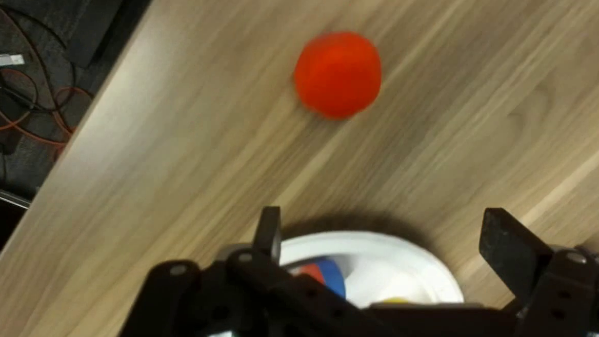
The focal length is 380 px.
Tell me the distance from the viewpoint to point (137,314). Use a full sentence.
Measured from the camera, point (137,314) is 3.6 in away.
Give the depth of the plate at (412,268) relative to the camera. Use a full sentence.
Along the camera's viewing axis, the plate at (412,268) is 10.5 in out.
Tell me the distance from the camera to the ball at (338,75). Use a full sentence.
Seen from the camera, the ball at (338,75) lies at a depth of 7.0 in.
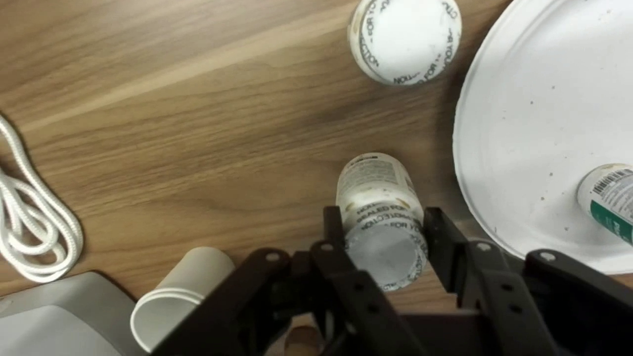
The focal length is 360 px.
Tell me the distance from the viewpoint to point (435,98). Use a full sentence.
Measured from the camera, point (435,98) is 9.2 in away.
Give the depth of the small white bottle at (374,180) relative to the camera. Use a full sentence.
Along the camera's viewing axis, the small white bottle at (374,180) is 7.3 in out.
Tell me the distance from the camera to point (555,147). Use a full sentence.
Seen from the camera, point (555,147) lies at a depth of 9.5 in.
